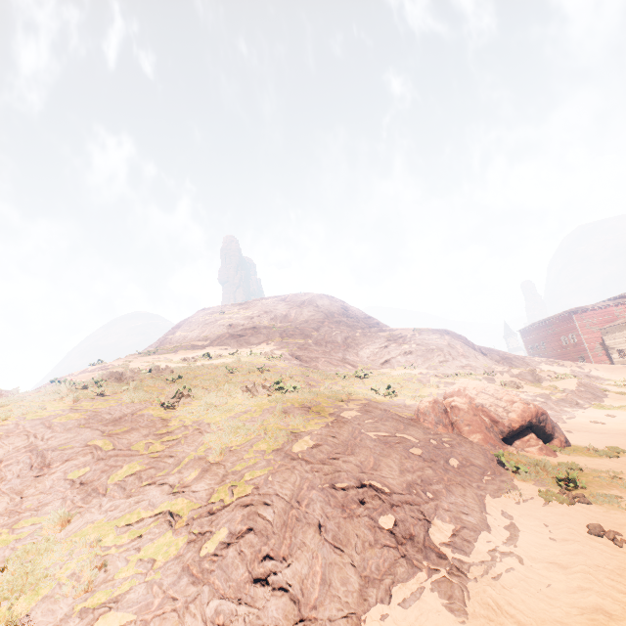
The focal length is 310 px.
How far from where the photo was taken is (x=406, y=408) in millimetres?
13156

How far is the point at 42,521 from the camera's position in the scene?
5.74m

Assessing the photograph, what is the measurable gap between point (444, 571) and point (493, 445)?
6476 mm

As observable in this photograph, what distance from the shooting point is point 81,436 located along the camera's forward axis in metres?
8.37

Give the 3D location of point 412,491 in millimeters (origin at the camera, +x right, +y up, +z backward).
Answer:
(2308, -4150, -7277)

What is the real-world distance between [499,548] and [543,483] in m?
3.75

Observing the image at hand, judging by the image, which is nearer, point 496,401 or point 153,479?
point 153,479

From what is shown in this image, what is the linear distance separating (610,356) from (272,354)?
61.4 m

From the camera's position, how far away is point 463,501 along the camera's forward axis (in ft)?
24.3

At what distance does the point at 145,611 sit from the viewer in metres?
4.44

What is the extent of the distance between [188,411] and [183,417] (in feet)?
1.47

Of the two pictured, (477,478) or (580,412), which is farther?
(580,412)

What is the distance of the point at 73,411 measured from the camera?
9586mm

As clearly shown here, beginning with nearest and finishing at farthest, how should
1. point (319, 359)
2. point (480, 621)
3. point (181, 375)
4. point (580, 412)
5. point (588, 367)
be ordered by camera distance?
point (480, 621)
point (181, 375)
point (580, 412)
point (319, 359)
point (588, 367)

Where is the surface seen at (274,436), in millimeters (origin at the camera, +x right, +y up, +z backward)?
(-1054, -3376, -8539)

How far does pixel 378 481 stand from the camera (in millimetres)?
7348

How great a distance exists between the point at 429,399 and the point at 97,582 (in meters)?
10.7

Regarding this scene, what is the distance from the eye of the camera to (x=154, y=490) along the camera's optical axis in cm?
673

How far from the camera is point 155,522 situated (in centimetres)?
596

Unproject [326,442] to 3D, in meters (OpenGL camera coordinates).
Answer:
(0.36, -3.54, -8.55)

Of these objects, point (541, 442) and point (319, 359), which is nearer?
point (541, 442)

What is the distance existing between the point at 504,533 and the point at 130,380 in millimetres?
13263

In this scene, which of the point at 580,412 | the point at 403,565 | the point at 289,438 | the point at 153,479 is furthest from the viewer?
the point at 580,412
